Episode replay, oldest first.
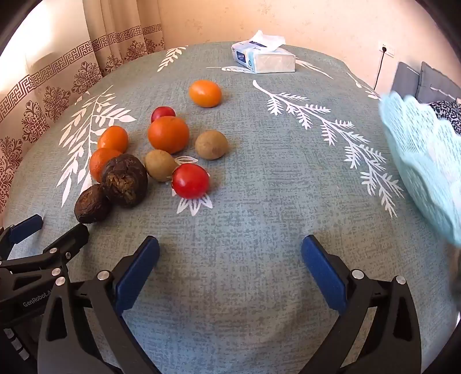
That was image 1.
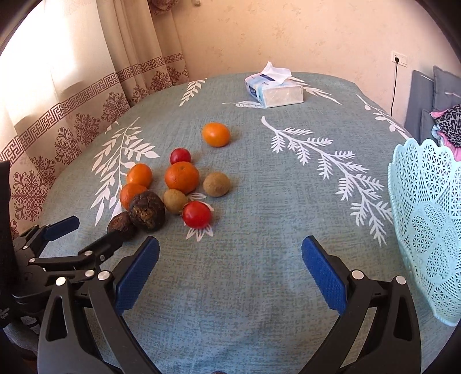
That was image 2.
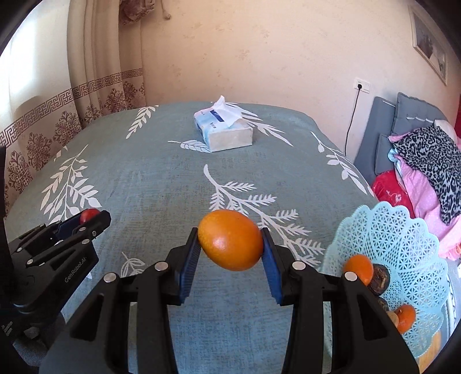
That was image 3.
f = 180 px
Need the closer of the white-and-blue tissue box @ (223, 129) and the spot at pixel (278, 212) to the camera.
The spot at pixel (278, 212).
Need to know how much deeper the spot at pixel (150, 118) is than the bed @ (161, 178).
16.5 centimeters.
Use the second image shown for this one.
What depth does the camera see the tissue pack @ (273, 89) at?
29.9 centimeters.
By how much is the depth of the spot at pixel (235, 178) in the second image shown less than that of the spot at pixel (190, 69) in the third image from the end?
10.3 centimeters.
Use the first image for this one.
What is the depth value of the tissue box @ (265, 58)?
25.2 centimeters.
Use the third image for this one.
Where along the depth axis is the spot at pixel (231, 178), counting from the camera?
28.3 centimeters.
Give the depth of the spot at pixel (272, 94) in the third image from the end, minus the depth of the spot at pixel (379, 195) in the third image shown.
-74.6 centimeters.
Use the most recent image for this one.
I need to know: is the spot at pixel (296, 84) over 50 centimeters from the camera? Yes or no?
Yes.
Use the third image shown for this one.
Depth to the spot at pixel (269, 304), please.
14.7 centimeters.
